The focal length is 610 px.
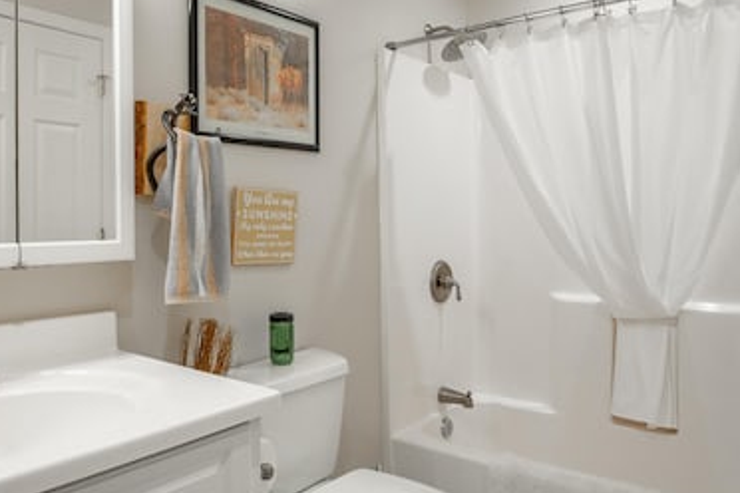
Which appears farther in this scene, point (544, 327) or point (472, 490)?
point (544, 327)

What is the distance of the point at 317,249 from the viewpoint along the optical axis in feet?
6.72

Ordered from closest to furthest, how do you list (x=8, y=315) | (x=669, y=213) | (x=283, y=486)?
(x=8, y=315)
(x=283, y=486)
(x=669, y=213)

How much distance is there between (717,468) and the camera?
2.29 m

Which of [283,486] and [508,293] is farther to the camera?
[508,293]

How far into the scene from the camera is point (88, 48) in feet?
4.30

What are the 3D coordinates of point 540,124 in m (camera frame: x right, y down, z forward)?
(0.56, -0.42, 2.15)

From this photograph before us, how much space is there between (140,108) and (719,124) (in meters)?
1.67

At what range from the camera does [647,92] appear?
6.80 feet

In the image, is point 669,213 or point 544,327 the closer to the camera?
point 669,213

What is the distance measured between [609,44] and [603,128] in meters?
0.28

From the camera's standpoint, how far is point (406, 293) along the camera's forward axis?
2.36 m

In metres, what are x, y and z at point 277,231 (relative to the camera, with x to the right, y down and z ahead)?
(-0.29, -0.05, 1.85)

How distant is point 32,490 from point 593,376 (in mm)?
2202

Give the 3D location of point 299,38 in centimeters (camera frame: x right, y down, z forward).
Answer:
(-23, -67, 195)

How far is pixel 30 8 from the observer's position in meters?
1.22

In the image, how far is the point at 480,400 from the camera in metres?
2.69

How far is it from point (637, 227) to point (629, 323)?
0.33 meters

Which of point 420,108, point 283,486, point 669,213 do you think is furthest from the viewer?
point 420,108

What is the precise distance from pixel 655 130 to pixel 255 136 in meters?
1.27

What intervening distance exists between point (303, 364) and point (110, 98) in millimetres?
894

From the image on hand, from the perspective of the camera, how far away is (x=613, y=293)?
2.13m

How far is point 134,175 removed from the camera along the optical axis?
4.63 ft
